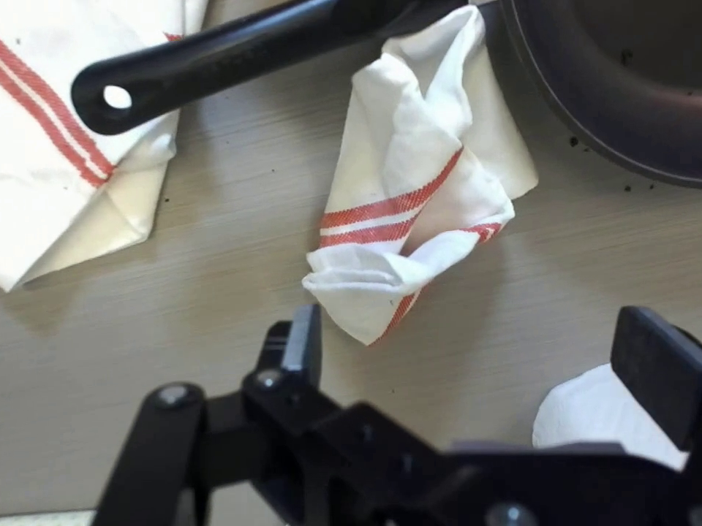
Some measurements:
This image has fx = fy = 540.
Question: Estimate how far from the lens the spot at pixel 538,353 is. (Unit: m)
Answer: 0.421

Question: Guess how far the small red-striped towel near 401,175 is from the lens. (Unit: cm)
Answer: 27.3

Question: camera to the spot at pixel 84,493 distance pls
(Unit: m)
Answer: 0.487

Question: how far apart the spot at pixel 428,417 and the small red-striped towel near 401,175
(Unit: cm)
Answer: 25.7

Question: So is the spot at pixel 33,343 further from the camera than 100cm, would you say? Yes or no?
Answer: No.

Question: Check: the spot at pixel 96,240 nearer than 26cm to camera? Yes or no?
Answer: No.

